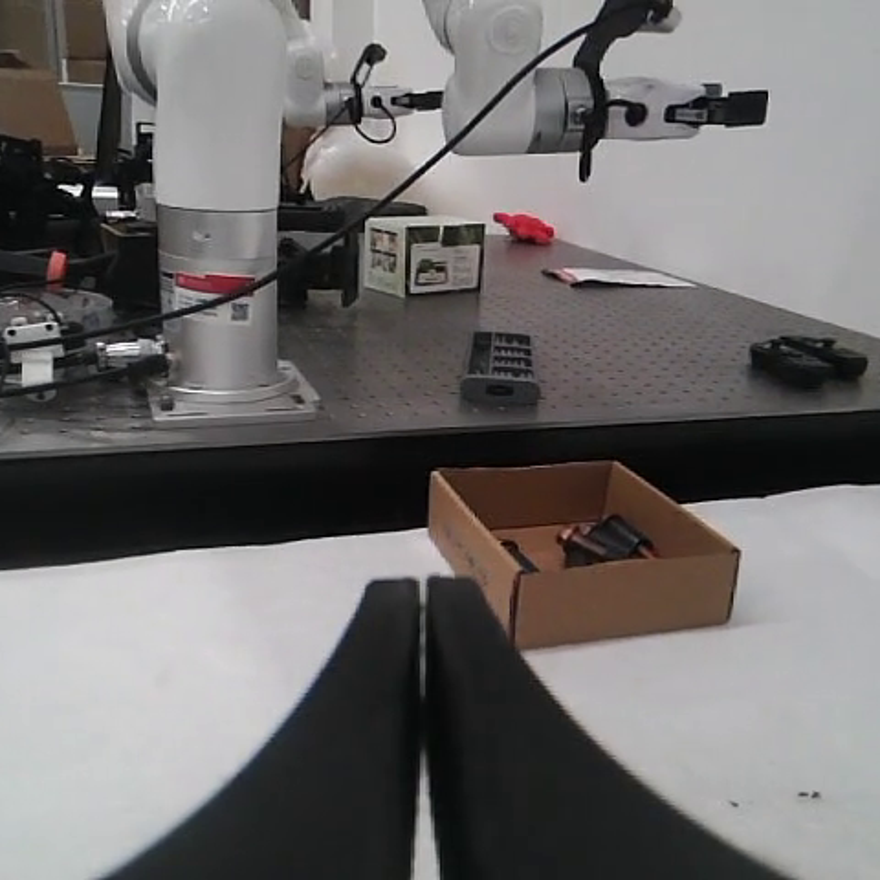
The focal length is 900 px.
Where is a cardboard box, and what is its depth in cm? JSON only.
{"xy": [633, 596], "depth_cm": 53.6}
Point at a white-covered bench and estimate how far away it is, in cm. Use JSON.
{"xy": [44, 697], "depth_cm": 46.2}
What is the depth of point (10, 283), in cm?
79.9
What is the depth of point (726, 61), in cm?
135.4
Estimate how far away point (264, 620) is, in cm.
53.9
